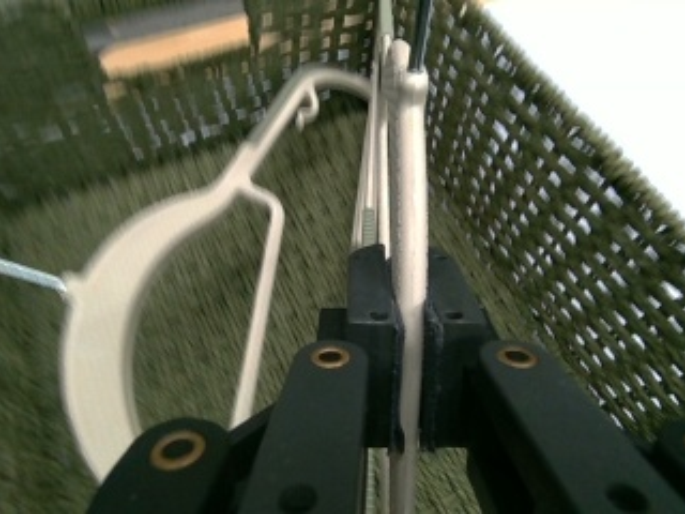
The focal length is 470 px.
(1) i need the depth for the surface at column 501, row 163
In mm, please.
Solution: 238
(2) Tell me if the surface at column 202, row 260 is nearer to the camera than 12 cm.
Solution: No.
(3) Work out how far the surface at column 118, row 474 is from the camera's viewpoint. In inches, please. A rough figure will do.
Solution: 2
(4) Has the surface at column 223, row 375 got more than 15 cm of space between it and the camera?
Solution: Yes.
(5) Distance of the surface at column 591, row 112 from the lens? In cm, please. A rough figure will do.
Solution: 36
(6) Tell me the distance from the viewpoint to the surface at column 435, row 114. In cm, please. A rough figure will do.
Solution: 28
